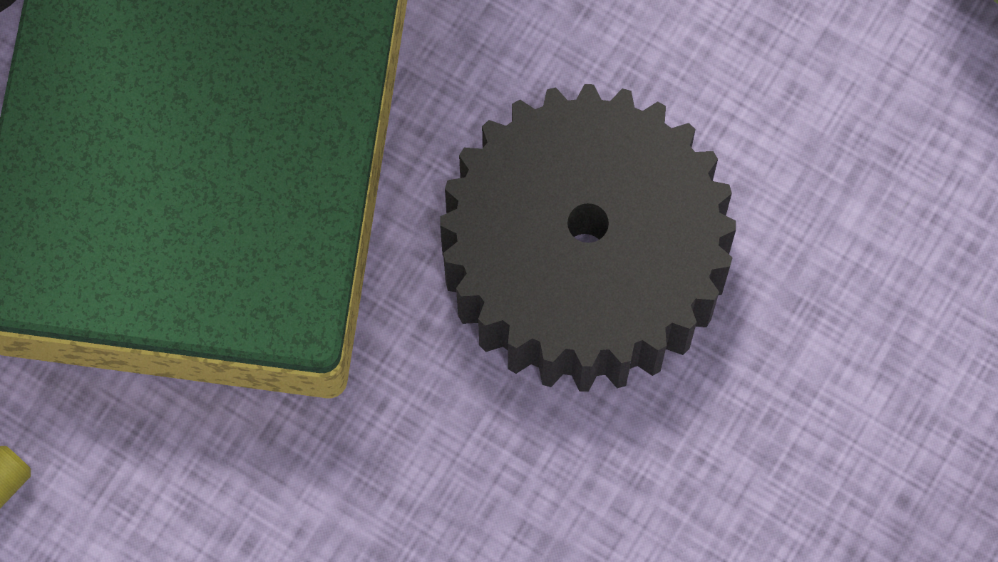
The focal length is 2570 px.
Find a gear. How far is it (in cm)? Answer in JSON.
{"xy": [606, 197], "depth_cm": 46.9}
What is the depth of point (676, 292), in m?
0.464
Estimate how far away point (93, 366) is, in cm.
47.7
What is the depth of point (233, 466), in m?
0.474
